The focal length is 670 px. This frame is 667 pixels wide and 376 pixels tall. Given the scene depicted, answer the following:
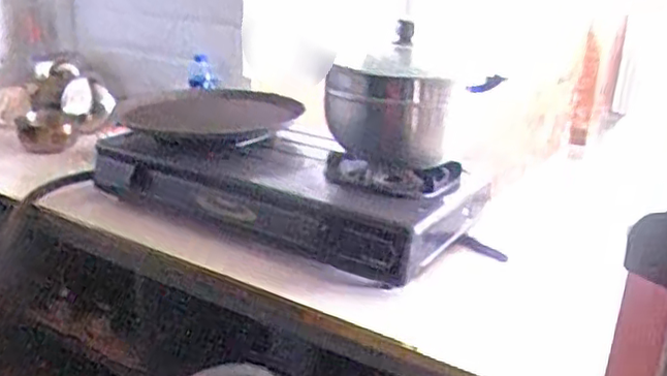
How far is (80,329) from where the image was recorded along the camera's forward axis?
1.307m

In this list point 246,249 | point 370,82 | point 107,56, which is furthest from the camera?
point 107,56

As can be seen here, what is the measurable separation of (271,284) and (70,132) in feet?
2.448

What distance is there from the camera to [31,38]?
1762 mm

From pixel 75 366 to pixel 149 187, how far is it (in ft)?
1.263

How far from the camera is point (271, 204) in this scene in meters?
1.104

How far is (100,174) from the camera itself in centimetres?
130.9

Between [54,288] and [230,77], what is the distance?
609mm

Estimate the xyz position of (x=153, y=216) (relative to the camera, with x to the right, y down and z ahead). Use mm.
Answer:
(-335, 53, 1245)

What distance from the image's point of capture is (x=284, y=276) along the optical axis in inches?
43.61

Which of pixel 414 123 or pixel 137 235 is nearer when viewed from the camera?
pixel 414 123

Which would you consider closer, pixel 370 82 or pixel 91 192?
pixel 370 82

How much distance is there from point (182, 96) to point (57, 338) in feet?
2.243

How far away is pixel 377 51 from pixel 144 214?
1.719 feet

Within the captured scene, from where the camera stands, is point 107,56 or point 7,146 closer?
point 7,146

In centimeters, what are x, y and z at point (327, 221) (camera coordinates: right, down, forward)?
(-0.9, 5.3, 104.7)

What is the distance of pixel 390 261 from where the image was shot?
3.337ft

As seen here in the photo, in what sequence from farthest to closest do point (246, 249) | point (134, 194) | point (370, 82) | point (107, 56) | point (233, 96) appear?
point (107, 56) → point (233, 96) → point (134, 194) → point (246, 249) → point (370, 82)

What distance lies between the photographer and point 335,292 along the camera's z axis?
1.081 metres

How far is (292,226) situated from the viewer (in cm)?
108.1

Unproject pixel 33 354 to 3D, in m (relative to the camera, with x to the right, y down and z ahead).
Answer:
(-0.582, 0.323, 1.298)

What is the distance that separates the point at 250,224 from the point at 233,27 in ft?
1.929

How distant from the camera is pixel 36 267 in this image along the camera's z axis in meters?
1.298
